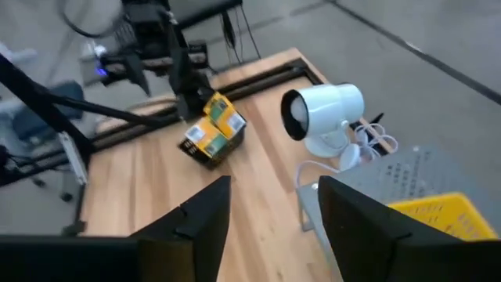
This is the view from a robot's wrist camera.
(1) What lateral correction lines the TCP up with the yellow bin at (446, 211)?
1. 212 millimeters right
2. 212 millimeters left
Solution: 1.
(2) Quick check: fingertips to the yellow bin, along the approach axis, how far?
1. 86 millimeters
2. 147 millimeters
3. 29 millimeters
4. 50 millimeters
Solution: 2.
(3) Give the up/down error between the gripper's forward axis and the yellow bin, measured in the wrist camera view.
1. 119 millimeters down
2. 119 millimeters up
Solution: 1.
